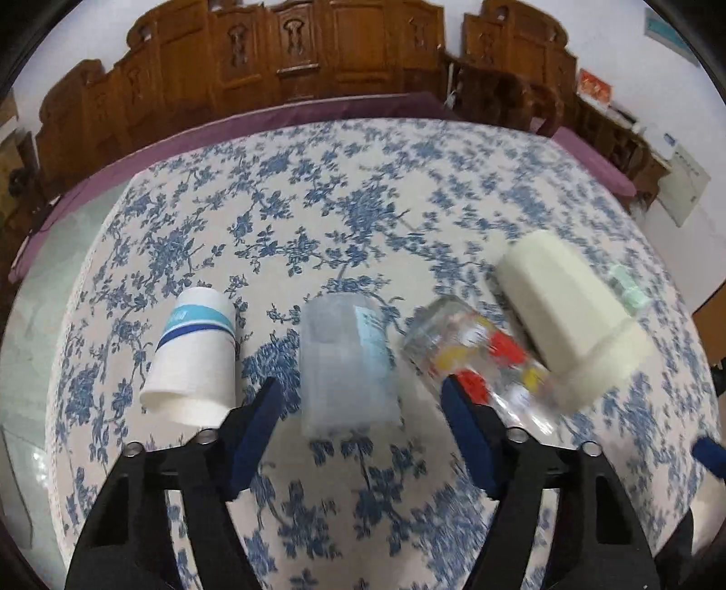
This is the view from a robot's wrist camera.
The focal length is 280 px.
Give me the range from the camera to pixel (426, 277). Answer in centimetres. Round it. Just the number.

24

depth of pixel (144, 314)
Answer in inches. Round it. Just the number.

9

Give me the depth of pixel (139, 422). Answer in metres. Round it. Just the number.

0.16

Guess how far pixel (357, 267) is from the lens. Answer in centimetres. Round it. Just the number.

25

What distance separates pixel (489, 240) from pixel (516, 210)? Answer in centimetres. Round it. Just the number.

9

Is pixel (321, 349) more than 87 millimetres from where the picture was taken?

yes

